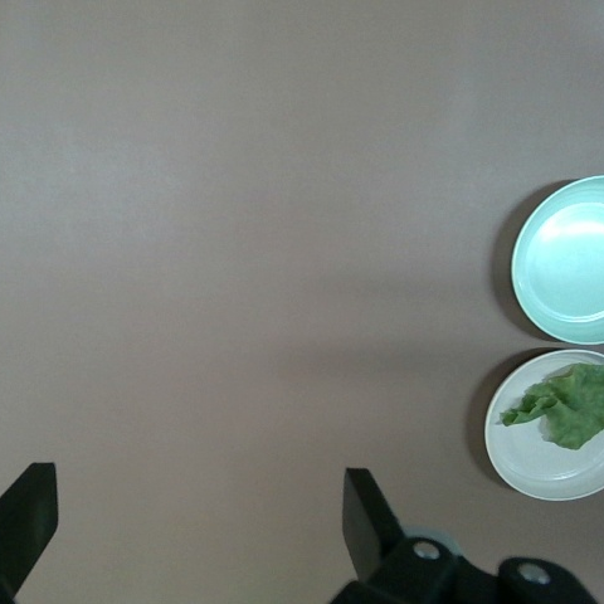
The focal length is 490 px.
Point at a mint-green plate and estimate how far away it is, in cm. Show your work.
Location: (573, 244)
Edges: (571, 184), (571, 341)
Apparent span = 341 - 184 = 157 px
Physical span ≈ 18.6 cm
Depth = focal length · physical span / apparent span = 490 · 18.6 / 157 = 58.1 cm
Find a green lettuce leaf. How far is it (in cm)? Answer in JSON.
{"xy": [581, 402], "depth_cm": 60.4}
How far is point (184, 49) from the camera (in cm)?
56.2
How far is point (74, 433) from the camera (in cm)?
64.0
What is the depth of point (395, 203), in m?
0.585
